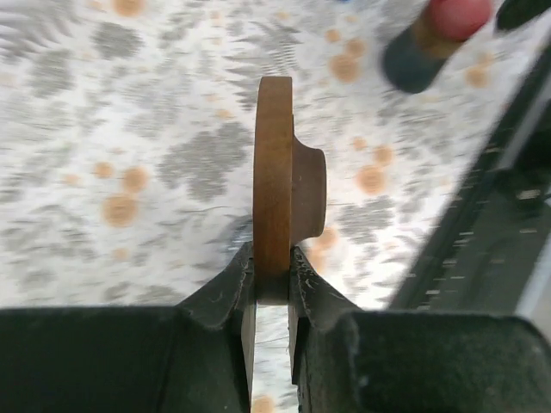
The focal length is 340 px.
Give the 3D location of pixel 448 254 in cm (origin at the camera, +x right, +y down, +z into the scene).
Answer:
(23.8, 6.2, 46.1)

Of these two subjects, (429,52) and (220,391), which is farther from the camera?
(429,52)

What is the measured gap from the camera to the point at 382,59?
50.1 centimetres

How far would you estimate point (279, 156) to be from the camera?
109 mm

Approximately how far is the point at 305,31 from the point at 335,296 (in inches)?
19.61

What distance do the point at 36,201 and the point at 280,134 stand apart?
394 mm

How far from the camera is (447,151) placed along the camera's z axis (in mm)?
494

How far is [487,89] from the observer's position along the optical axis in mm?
530

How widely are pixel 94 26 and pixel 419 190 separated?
1.628ft

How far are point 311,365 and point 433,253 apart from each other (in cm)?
44.0

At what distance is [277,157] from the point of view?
0.11 metres

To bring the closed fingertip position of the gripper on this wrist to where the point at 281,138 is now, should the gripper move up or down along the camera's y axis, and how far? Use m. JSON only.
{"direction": "up", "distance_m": 0.043}

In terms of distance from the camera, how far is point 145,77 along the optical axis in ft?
1.44

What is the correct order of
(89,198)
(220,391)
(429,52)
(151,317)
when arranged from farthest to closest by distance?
(429,52) > (89,198) > (220,391) > (151,317)

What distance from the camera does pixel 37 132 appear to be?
402mm

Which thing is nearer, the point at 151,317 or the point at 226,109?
the point at 151,317

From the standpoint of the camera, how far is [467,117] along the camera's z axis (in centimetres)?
51.2

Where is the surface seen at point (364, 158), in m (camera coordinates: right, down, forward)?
(0.123, -0.071, 0.468)

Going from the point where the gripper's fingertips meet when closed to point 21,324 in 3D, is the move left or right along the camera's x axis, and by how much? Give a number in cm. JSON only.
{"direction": "left", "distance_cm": 2.3}

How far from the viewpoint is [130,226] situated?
15.69 inches

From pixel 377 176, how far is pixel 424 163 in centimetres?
7.9

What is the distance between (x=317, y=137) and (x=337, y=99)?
0.226 feet

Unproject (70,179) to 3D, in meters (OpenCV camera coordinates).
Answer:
(-0.247, -0.036, 0.398)

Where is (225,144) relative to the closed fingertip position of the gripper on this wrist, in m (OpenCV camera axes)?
(-0.064, -0.104, 0.290)

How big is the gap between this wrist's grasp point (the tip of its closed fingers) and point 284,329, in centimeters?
28.4

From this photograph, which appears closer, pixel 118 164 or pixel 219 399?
pixel 219 399

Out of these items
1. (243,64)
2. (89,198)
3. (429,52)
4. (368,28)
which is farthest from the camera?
(368,28)
